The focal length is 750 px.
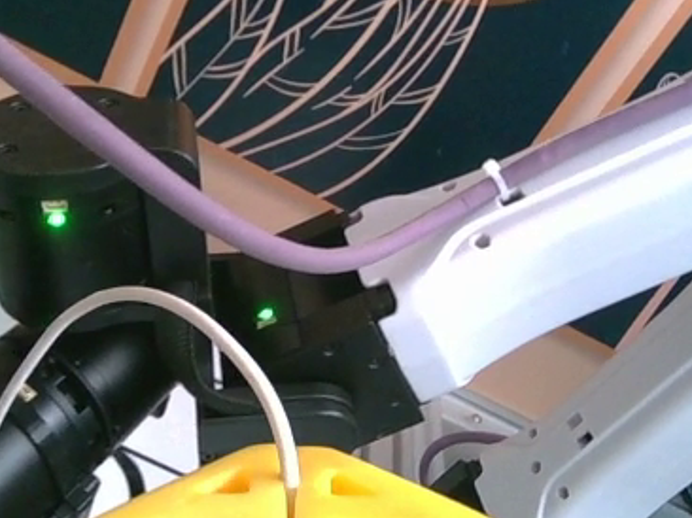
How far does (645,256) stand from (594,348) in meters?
0.492

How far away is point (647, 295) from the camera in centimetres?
68.1

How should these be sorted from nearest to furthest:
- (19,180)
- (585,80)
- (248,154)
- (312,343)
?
(19,180)
(312,343)
(585,80)
(248,154)

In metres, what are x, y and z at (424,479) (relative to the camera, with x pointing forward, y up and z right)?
(0.620, -0.176, 0.062)

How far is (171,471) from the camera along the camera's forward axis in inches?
19.48

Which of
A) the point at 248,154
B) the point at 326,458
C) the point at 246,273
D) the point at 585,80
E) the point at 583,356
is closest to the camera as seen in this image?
the point at 326,458

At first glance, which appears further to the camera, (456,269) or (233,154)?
(233,154)

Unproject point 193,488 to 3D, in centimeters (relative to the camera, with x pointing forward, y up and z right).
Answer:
(8.0, -2.4, -1.6)

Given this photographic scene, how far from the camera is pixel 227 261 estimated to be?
284mm

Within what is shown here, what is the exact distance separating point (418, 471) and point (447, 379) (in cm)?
38.4

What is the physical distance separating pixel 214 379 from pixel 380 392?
57mm

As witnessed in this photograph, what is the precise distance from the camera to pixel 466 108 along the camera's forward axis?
0.623 metres

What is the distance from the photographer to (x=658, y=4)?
576mm

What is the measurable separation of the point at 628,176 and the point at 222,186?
468mm

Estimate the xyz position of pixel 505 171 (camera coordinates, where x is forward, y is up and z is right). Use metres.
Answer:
(0.257, 0.030, 0.054)

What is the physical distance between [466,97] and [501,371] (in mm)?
278

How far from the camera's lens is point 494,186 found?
0.832 feet

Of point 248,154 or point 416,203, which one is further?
point 248,154

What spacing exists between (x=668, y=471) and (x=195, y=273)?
23.8cm

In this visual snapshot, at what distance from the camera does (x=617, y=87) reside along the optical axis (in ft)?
2.000

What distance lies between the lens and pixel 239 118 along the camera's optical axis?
636 mm

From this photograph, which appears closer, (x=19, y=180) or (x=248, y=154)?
(x=19, y=180)

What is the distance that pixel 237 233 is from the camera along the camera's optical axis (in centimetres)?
19.9
